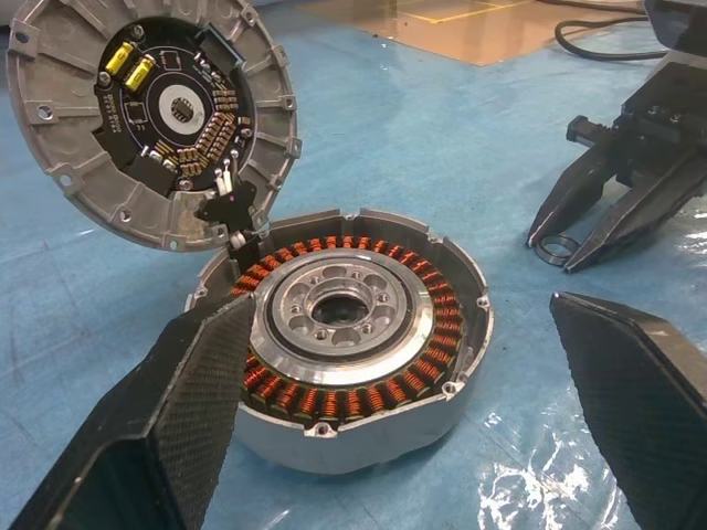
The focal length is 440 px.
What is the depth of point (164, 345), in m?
0.073
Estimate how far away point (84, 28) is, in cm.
11.4
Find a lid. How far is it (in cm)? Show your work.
Location: (146, 98)
Opposite edges: (20, 125), (296, 125)
Size in pixels = 296 - 20 = 276 px
Actual size ~ 8.6 cm
Depth = focal length * actual size / size in pixels = 440 * 8.6 / 276 = 13.7 cm
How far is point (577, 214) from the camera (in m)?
0.221
